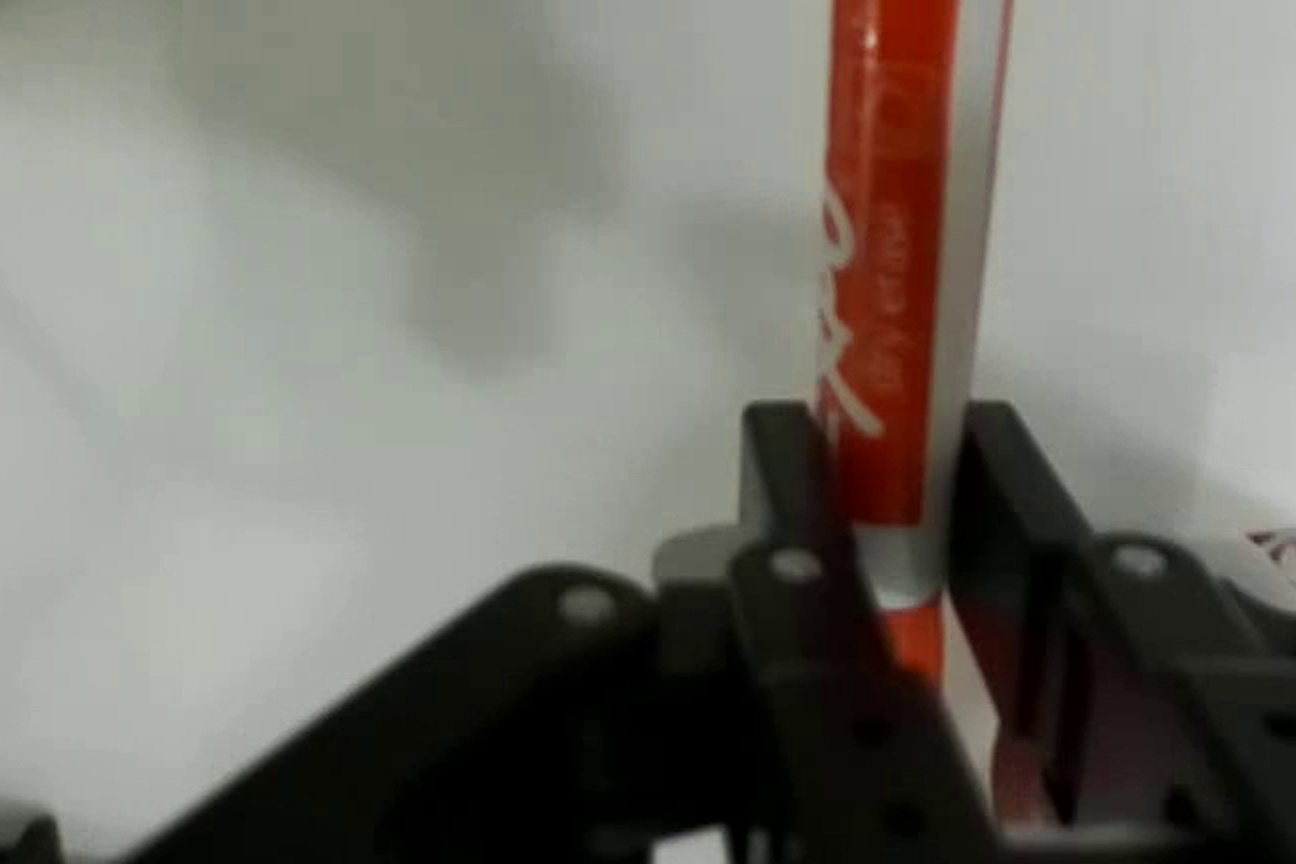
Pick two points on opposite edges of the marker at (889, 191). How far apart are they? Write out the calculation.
True size ≈ 1.7 cm
Opposite edges: (822, 187), (993, 199)
Size in pixels = √((993 - 822)² + (199 - 187)²) = 171 px
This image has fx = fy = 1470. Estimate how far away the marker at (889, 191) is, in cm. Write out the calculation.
Depth = focal length · true size / size in pixels = 1470 · 1.7 / 171 = 14.6 cm
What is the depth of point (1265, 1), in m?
0.203
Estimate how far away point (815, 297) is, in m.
0.222
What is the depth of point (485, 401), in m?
0.230
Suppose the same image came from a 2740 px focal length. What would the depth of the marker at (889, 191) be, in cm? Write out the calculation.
Depth = focal length · true size / size in pixels = 2740 · 1.7 / 171 = 27.2 cm
